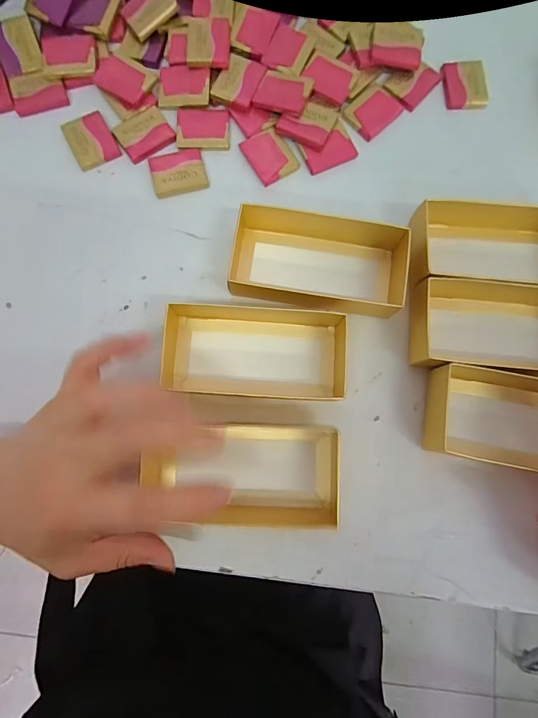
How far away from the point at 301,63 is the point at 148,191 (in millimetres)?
155

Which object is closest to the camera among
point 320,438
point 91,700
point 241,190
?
point 320,438

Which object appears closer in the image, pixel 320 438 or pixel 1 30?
pixel 320 438

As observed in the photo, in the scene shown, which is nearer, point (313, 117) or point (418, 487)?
point (418, 487)

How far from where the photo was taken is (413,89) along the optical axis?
29.3 centimetres

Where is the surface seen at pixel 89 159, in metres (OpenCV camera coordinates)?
(-0.133, -0.147, 0.272)

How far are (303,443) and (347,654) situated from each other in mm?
274

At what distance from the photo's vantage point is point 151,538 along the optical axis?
8.36 inches

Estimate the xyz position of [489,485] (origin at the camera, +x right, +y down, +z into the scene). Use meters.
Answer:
(0.149, 0.085, 0.249)

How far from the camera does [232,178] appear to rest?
0.911 feet

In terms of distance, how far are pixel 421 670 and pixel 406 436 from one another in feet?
3.23

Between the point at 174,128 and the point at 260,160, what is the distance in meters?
0.07

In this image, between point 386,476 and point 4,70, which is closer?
point 386,476

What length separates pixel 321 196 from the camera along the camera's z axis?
0.28m

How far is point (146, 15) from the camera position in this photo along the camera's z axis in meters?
0.28

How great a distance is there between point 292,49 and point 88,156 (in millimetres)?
177

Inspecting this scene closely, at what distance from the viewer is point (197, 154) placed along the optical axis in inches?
11.01

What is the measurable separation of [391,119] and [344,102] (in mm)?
39

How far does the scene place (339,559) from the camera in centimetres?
23.9

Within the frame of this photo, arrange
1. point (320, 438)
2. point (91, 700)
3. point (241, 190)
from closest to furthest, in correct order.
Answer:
point (320, 438), point (241, 190), point (91, 700)

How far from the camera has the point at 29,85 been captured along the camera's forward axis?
0.924 feet

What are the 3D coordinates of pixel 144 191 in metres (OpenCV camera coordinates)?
(-0.093, -0.125, 0.275)

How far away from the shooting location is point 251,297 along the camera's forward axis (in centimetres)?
26.4
